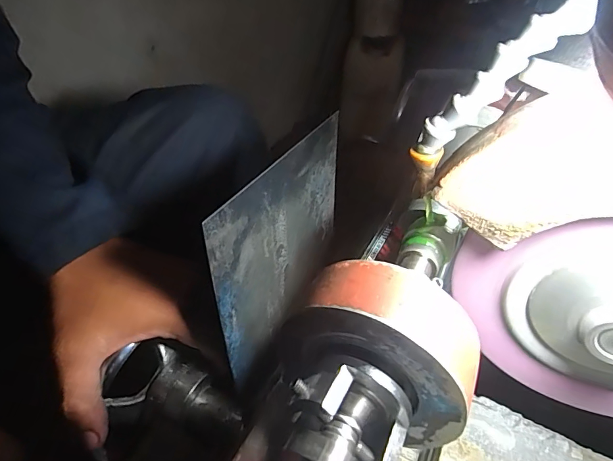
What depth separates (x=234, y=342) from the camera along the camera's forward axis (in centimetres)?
28.6

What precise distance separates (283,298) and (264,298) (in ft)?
0.112

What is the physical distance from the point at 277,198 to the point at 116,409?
0.186 meters

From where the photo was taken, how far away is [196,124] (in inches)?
16.68

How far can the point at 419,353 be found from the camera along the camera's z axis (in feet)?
0.472

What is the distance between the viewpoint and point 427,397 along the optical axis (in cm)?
15.5

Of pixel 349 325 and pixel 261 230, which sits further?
pixel 261 230

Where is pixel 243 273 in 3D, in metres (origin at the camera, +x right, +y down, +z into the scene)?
(-0.041, 0.028, 0.270)

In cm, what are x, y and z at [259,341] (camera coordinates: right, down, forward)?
(-3.7, 8.8, 32.4)

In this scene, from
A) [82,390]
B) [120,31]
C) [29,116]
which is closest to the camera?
[82,390]

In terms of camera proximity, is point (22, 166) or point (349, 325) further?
point (22, 166)

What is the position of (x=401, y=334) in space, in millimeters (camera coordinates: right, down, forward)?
(33, 36, 143)

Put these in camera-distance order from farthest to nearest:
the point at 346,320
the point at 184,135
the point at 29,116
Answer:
the point at 184,135 → the point at 29,116 → the point at 346,320

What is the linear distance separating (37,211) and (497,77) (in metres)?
0.292

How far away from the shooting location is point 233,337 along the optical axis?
0.924ft

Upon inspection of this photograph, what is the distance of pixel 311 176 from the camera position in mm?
325

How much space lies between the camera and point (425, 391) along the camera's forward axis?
0.154 meters

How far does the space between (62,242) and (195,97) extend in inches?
9.00

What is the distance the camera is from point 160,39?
960 mm

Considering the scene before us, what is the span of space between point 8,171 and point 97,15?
0.781 meters

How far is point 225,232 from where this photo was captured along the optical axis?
0.772 feet

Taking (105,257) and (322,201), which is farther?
(322,201)

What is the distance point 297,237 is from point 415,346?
0.656 feet
